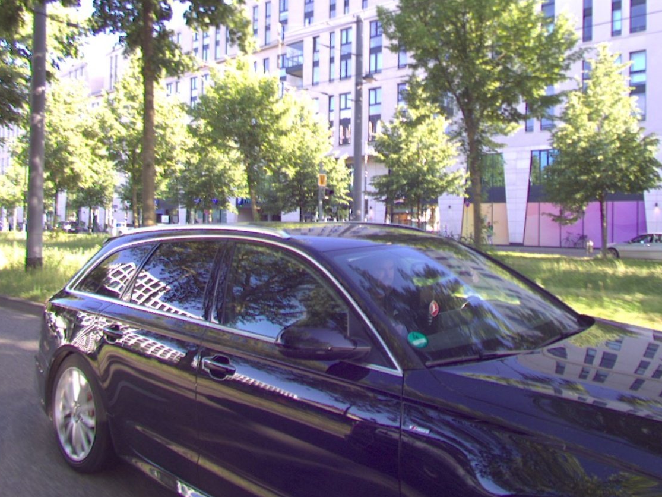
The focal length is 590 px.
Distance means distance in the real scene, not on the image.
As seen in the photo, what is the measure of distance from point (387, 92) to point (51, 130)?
25375 millimetres

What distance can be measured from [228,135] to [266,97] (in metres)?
2.65

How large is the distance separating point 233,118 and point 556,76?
12.4 m

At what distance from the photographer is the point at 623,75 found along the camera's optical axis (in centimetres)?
2617

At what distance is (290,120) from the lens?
26.4 metres

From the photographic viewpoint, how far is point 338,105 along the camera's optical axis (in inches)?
2059

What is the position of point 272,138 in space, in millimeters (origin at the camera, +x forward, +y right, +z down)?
(25856, -2564, -4716)

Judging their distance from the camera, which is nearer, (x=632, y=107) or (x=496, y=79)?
(x=496, y=79)

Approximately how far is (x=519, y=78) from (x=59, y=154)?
2794 cm

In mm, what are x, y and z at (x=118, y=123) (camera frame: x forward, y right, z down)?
(30348, -10879, -6231)

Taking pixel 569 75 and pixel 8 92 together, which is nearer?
pixel 8 92

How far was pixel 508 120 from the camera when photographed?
61.1 feet

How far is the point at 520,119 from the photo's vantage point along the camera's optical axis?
726 inches

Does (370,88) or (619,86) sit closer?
(619,86)

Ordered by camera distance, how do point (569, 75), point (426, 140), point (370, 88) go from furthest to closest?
point (370, 88) > point (426, 140) > point (569, 75)

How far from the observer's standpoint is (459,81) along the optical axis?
705 inches

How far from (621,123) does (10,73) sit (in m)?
23.3

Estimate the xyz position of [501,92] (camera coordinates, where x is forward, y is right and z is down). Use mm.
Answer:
(17571, 5194, -4591)

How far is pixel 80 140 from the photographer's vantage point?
121 feet

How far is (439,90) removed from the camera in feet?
65.1

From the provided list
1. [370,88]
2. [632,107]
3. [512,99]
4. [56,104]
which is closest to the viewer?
[512,99]

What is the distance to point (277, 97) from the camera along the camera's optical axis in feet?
80.0

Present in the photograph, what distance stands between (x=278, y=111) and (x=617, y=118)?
1488cm
